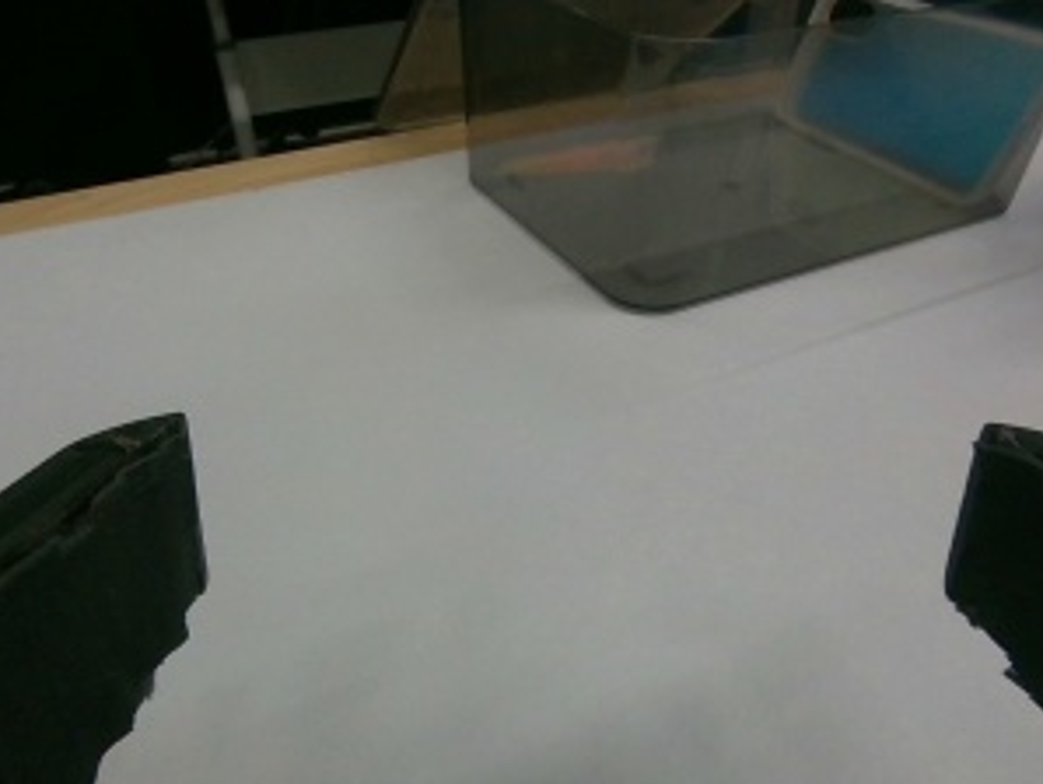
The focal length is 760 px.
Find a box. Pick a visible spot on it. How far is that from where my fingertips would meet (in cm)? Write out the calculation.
Where the fingertips would meet: at (569, 471), depth ~ 11.4 cm
Box: at (719, 145), depth ~ 25.9 cm
Forward = object depth - fingertip depth = 25.9 - 11.4 = 14.5 cm
Right of the fingertips ~ 6.4 cm
Down from the fingertips ~ -10.2 cm
Distance = sqrt(forward**2 + right**2 + down**2) = sqrt(14.5**2 + 6.4**2 + (-10.2)**2) = 18.8 cm
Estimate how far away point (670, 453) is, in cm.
23.6
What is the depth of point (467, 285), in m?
0.315
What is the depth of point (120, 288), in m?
0.317
